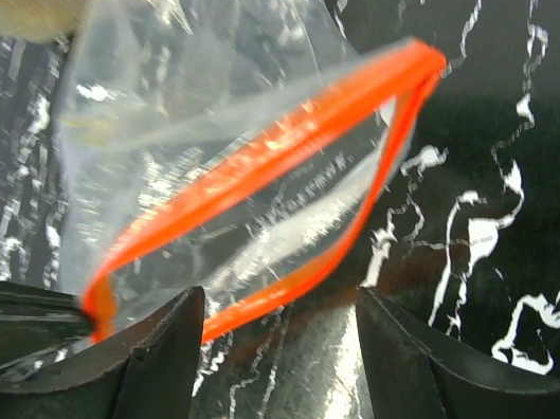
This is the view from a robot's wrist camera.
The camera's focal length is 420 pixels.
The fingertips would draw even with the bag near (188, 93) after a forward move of 21 cm.
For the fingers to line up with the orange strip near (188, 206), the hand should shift 3 cm to the left.
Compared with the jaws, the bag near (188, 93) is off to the left.
